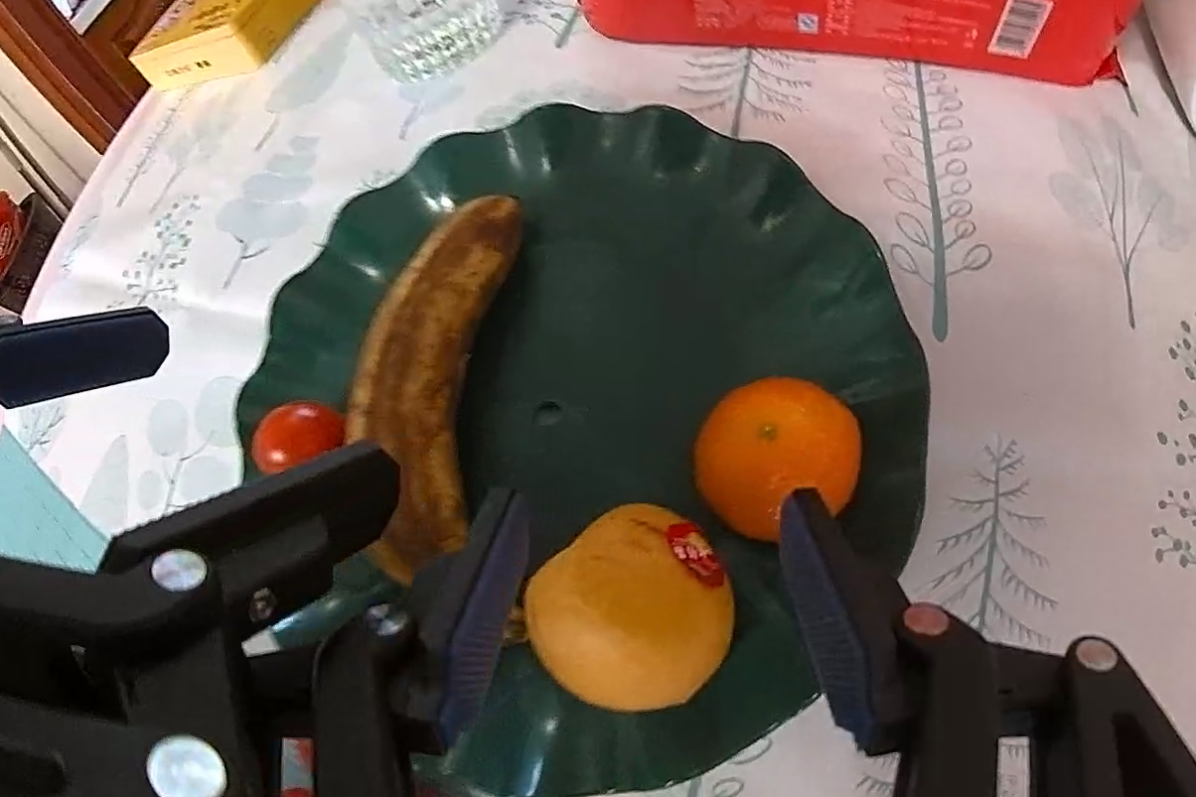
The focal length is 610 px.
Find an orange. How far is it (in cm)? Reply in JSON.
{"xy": [774, 445], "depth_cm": 15.2}
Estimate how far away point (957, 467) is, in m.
0.18
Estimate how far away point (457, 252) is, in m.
0.20
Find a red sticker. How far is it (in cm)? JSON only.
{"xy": [695, 554], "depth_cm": 14.1}
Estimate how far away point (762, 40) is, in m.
0.26
